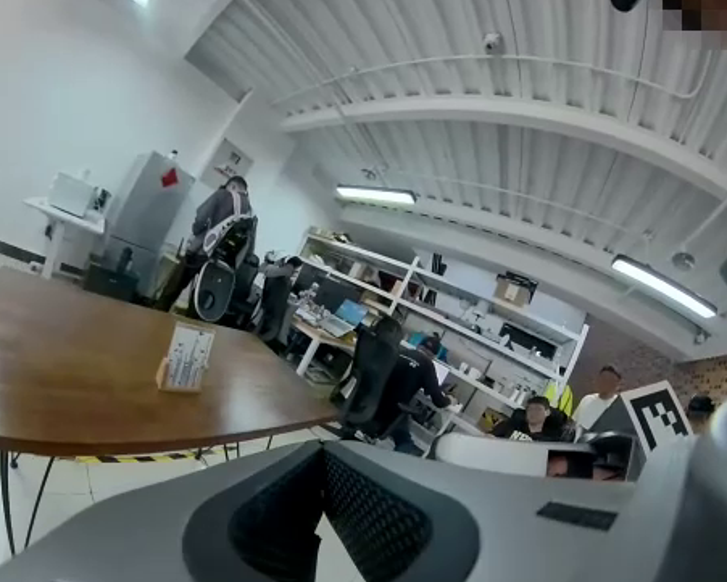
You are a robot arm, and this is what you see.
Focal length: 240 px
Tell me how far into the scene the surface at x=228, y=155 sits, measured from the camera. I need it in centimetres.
240 centimetres

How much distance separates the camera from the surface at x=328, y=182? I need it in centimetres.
412 centimetres

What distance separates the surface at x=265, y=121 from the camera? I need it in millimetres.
2648 millimetres

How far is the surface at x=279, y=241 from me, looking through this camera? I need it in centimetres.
363 centimetres

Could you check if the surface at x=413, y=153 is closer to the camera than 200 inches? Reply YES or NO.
YES

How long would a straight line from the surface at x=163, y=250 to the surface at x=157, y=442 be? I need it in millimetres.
2634 millimetres

